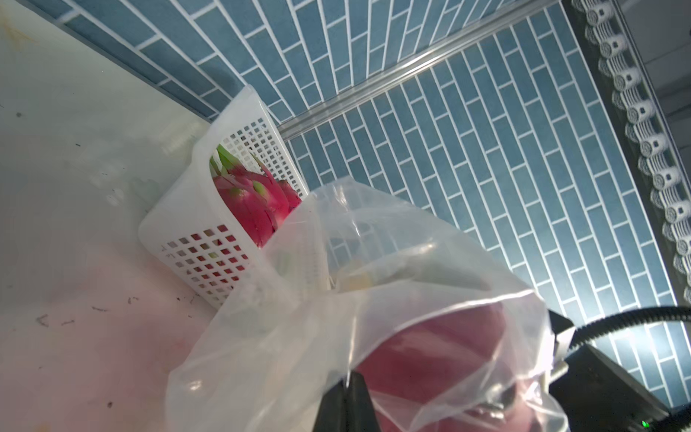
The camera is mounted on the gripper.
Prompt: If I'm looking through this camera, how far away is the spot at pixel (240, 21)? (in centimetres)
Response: 34.8cm.

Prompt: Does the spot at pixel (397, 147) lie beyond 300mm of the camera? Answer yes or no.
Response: Yes.

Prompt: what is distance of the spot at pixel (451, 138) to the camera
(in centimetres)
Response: 65.1cm.

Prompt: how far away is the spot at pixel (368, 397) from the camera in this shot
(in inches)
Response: 3.0in.

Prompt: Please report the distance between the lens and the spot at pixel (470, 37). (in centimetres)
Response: 62.8cm.

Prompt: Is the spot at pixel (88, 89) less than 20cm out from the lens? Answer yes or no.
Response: No.

